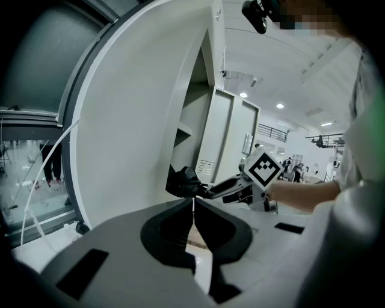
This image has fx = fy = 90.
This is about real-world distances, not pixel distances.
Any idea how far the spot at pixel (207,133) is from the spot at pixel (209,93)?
18.0 centimetres
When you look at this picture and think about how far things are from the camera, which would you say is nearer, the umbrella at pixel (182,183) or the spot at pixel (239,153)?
the umbrella at pixel (182,183)
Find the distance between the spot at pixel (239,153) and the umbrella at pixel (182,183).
29.8 centimetres
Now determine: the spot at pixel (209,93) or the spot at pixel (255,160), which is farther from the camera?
the spot at pixel (209,93)
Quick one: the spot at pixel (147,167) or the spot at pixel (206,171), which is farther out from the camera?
the spot at pixel (206,171)
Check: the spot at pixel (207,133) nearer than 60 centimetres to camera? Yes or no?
yes
